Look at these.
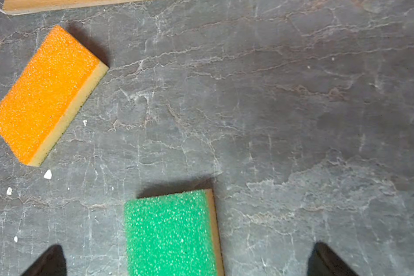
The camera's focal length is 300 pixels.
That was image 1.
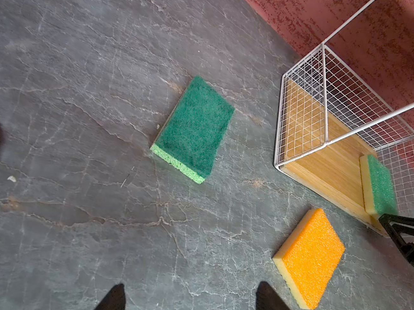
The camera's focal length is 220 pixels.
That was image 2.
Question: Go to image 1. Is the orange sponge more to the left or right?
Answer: left

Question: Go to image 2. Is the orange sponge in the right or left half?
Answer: right

